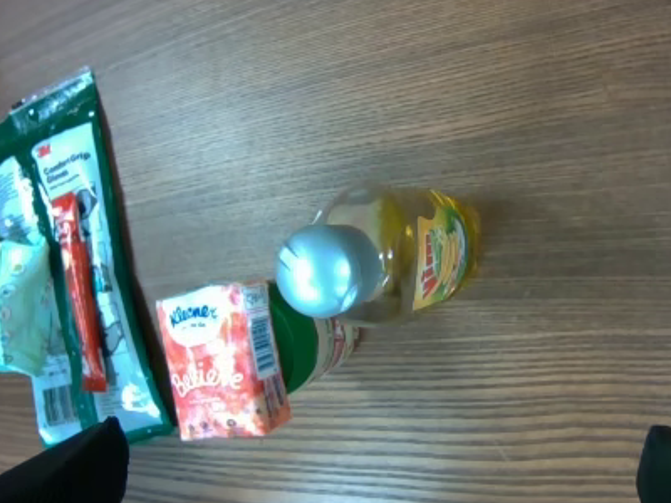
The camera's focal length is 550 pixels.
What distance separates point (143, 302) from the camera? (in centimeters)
43.3

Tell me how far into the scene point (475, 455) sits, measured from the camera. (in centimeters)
32.4

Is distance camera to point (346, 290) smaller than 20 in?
Yep.

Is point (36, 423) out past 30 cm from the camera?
Yep.

